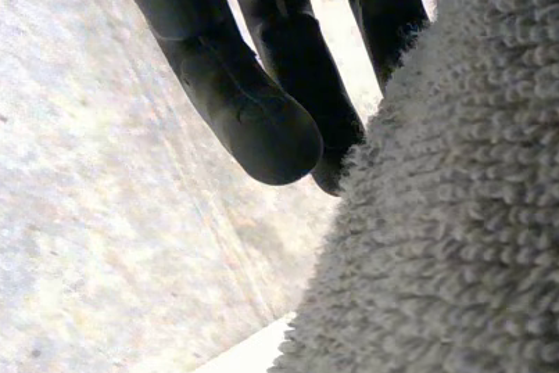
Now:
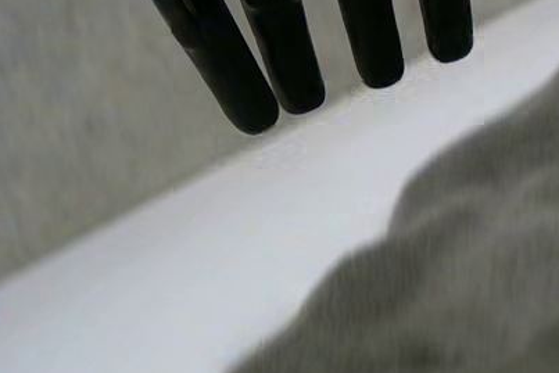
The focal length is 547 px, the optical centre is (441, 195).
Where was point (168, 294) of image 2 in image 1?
out of view
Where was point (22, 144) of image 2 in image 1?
out of view
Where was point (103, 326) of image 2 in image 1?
out of view
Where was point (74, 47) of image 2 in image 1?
[31, 270]
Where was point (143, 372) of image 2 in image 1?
out of view
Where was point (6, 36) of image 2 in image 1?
out of view
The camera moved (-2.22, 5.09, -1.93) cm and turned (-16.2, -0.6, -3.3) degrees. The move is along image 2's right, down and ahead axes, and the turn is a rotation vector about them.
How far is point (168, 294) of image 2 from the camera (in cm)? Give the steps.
In image 1: out of view, so can't triangulate
Depth ≈ 37.9 cm
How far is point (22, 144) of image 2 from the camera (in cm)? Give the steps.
In image 1: out of view, so can't triangulate
Depth ≈ 54.0 cm
